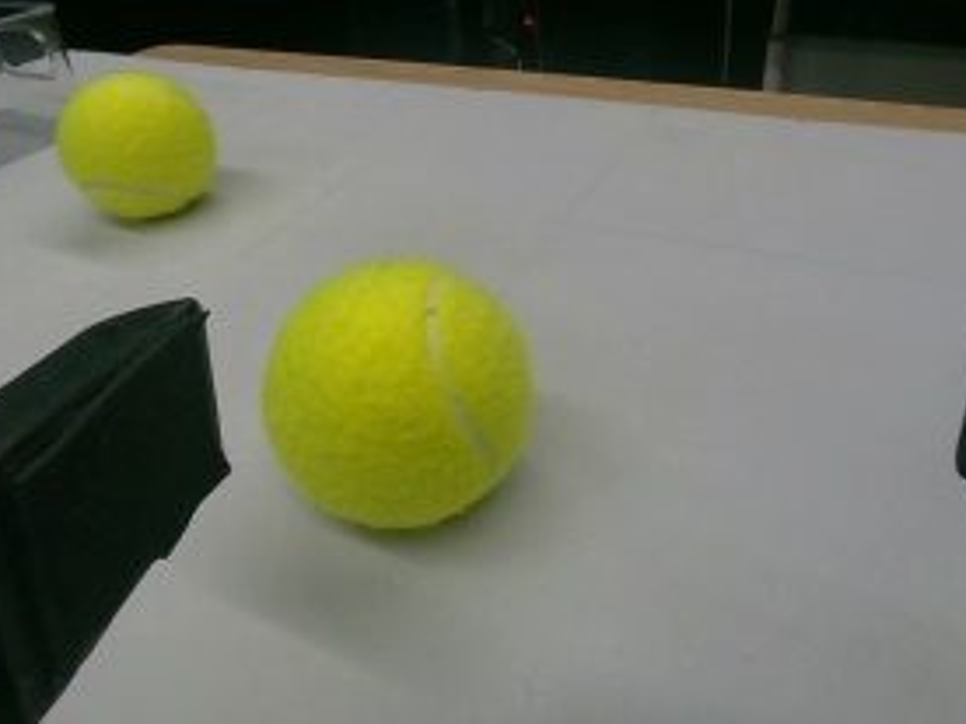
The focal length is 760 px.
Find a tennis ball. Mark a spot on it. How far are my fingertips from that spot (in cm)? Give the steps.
Where the fingertips would meet: pixel (583, 362), depth ~ 11.2 cm
Tennis ball: pixel (397, 389), depth ~ 16.1 cm
Ahead = object depth - fingertip depth = 16.1 - 11.2 = 4.9 cm
Right of the fingertips ~ -3.5 cm
Down from the fingertips ~ 0.9 cm
Straight-line distance = sqrt(ahead**2 + right**2 + down**2) = sqrt(4.9**2 + (-3.5)**2 + 0.9**2) = 6.1 cm
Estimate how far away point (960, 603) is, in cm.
17.4
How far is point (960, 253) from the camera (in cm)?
29.6
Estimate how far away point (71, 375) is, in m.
0.070
